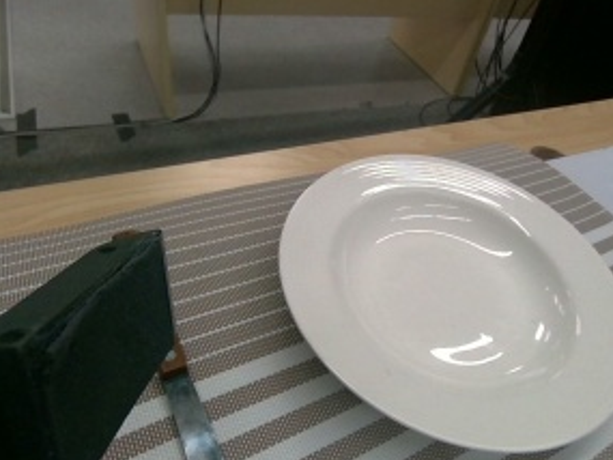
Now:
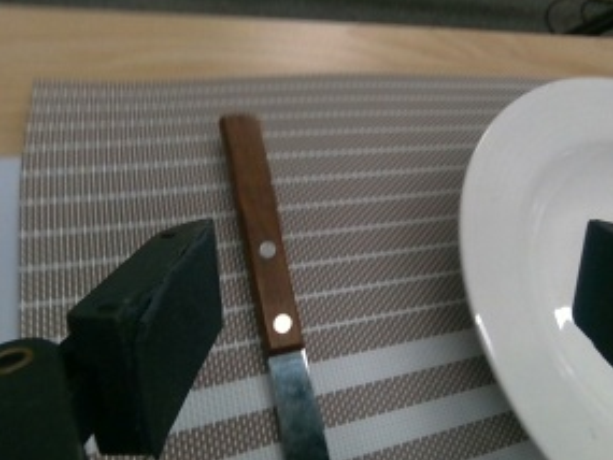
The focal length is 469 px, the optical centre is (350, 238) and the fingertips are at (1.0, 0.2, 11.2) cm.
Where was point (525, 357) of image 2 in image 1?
[335, 334]
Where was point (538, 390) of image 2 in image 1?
[345, 353]
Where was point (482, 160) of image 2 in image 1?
[293, 222]
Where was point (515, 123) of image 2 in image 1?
[317, 196]
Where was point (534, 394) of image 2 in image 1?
[341, 355]
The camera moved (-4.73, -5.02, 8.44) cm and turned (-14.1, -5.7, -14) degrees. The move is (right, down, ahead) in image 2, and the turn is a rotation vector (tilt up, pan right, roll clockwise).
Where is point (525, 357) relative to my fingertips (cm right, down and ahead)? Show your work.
Match in image 1: (335, 334)
Lens distortion: small
With the camera's turn undone = (335, 334) rotated by (14.1, 5.7, 14) degrees = (373, 218)
Shift in x = 373 - 525 = -152 px
Pixels from centre = 373 - 350 = 23 px
Depth = (focal length · move right - pixels from centre · move ahead) / shift = (469 · (-4.73) - 23 · 8.44) / (-152) = (-2218.37 - 194.12) / (-152) = -2412.49 / (-152) = 15.9 cm
Right of the camera = (x - centre x) · depth / focal length = (525 - 350) · 15.9 / 469 = 5.9 cm
Down from the camera = (y - centre y) · depth / focal length = (357 - 238) · 15.9 / 469 = 4.0 cm
From the fingertips = (right, down, depth) - fingertips = (5.9, 4.0, 15.9) - (1.0, 0.2, 11.2) = (4.9, 3.8, 4.7) cm
Between the fingers? no
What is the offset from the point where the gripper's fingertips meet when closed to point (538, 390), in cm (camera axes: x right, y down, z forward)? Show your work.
Match in image 1: (345, 353)
Lens distortion: small
With the camera's turn undone = (345, 353) rotated by (14.1, 5.7, 14) degrees = (378, 238)
Shift in x = 378 - 538 = -160 px
Pixels from centre = 378 - 350 = 28 px
Depth = (focal length · move right - pixels from centre · move ahead) / shift = (469 · (-4.73) - 28 · 8.44) / (-160) = (-2218.37 - 236.32) / (-160) = -2454.69 / (-160) = 15.3 cm
Right of the camera = (x - centre x) · depth / focal length = (538 - 350) · 15.3 / 469 = 6.1 cm
Down from the camera = (y - centre y) · depth / focal length = (390 - 238) · 15.3 / 469 = 5.0 cm
From the fingertips = (right, down, depth) - fingertips = (6.1, 5.0, 15.3) - (1.0, 0.2, 11.2) = (5.1, 4.8, 4.1) cm
Between the fingers? no
